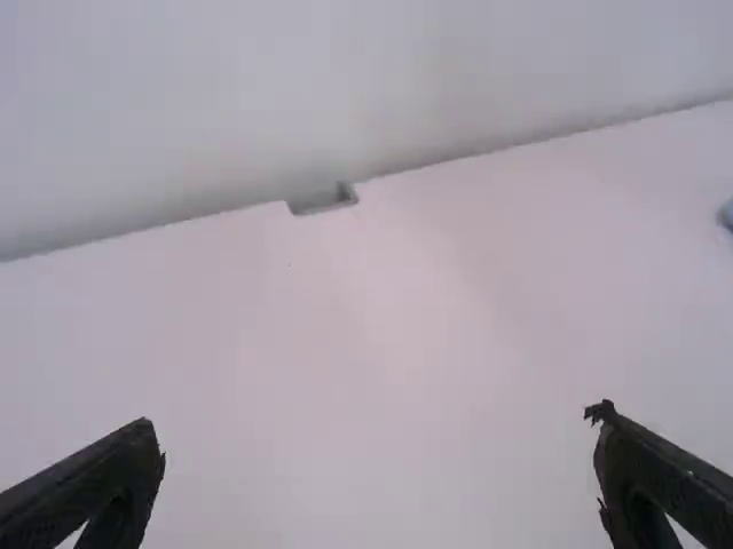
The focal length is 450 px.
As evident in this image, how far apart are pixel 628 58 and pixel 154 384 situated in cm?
60.1

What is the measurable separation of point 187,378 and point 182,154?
7.80 inches

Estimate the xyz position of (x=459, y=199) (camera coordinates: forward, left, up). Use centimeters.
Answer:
(44.2, -8.2, 7.9)

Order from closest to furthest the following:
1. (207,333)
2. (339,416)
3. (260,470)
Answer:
1. (260,470)
2. (339,416)
3. (207,333)

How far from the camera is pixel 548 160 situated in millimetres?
501

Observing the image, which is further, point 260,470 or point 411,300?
point 411,300

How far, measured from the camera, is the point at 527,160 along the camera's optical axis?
499 mm

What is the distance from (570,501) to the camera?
252mm

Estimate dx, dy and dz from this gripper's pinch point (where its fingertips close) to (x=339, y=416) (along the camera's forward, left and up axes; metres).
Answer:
(0.185, 0.024, -0.052)

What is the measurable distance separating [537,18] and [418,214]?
23.0 centimetres

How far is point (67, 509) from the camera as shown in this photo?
0.220 ft

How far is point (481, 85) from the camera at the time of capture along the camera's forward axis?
463mm

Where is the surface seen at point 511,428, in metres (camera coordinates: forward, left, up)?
(0.280, -0.085, -0.094)

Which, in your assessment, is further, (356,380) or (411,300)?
(411,300)

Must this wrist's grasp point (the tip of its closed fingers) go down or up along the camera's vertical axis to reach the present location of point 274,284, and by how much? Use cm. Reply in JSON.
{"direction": "up", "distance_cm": 3.0}

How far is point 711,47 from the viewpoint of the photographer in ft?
1.887

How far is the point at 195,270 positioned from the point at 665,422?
1.167ft

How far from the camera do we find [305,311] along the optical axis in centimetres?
33.5

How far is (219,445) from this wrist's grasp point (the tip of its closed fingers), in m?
0.203

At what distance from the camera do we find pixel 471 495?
251 mm

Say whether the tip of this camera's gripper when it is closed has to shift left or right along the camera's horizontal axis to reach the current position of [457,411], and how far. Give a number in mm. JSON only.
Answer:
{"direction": "right", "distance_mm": 52}

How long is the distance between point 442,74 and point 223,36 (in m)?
0.207

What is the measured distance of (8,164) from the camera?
1.086 feet

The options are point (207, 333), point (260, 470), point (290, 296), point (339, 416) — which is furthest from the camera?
point (290, 296)

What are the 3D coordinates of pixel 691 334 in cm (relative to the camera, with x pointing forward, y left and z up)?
(34.0, -24.2, -4.3)

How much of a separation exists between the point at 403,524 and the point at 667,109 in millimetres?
665

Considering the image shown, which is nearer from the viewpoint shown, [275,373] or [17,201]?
[275,373]
